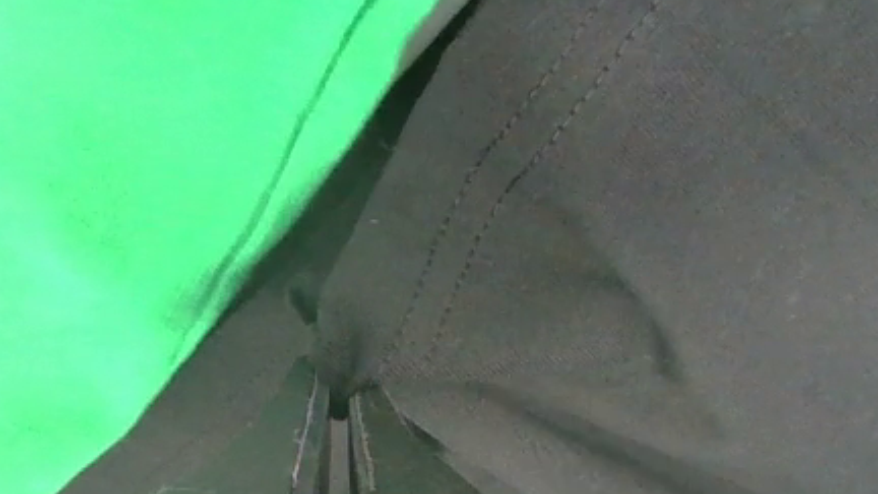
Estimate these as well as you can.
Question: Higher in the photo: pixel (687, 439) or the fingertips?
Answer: The fingertips are higher in the photo.

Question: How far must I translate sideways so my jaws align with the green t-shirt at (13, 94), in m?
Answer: 0.053 m to the left, approximately.

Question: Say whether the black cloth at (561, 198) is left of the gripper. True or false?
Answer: false

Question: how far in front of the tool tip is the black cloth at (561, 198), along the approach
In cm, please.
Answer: 2.3 cm in the pointing direction.

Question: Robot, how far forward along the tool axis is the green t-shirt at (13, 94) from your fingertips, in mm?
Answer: About 25 mm along the axis.

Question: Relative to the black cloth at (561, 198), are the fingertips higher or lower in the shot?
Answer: In the shot, the fingertips appear lower than the black cloth at (561, 198).

